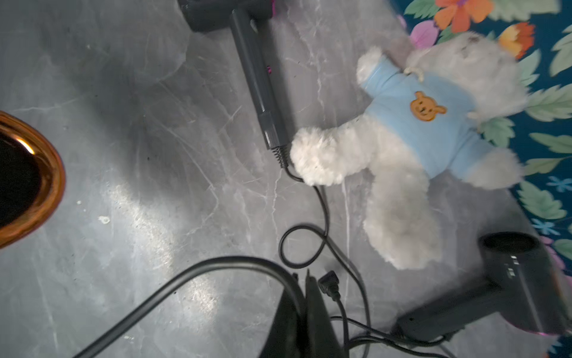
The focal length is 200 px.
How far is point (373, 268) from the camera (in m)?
0.316
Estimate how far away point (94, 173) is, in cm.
26.3
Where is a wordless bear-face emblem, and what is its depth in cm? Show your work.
Pixel: (426, 108)
Edges: (419, 119), (433, 98)
Span in the image = √((433 − 419)² + (119 − 98)²) = 25 px
Physical span ≈ 3.0 cm
Depth = focal length × physical span ÷ span in the image = 200 × 3.0 ÷ 25 = 24.0 cm
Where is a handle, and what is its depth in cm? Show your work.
Pixel: (271, 121)
Edges: (247, 81), (268, 74)
Span in the image = √((268 − 247)² + (81 − 74)²) = 22 px
Physical span ≈ 2.9 cm
Depth = focal length × physical span ÷ span in the image = 200 × 2.9 ÷ 22 = 26.4 cm
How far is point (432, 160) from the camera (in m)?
0.231
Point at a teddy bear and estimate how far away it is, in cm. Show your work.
Pixel: (414, 137)
Edges: (370, 192), (505, 51)
Span in the image = √((505 − 370)² + (192 − 51)²) = 195 px
Physical span ≈ 21.9 cm
Depth = focal length × physical span ÷ span in the image = 200 × 21.9 ÷ 195 = 22.5 cm
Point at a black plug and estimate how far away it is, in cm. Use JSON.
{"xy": [328, 282], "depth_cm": 29.1}
